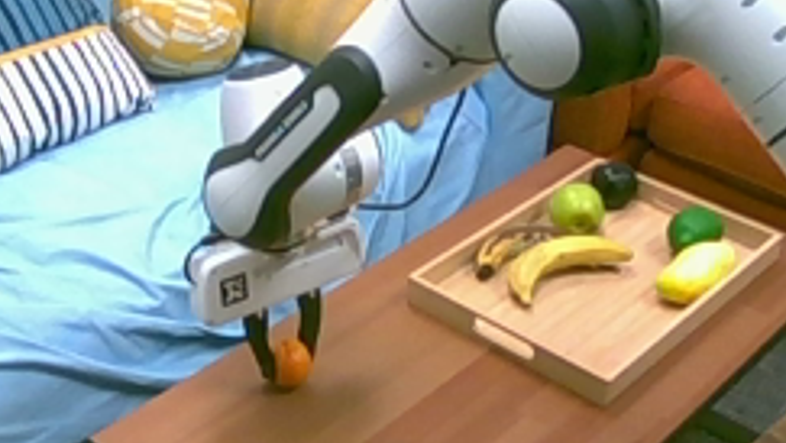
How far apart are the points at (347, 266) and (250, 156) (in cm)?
29.2
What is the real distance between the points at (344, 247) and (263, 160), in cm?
27.7
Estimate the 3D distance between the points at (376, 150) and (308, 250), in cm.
18.0
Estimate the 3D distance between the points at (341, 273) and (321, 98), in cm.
35.9
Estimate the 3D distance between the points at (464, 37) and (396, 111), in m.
0.09
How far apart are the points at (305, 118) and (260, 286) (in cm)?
30.1
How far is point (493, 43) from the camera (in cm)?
99.3
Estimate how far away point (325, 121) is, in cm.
106.0
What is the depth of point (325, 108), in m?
1.06
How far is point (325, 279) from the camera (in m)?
1.38
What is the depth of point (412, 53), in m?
1.02
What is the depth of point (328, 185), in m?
1.18
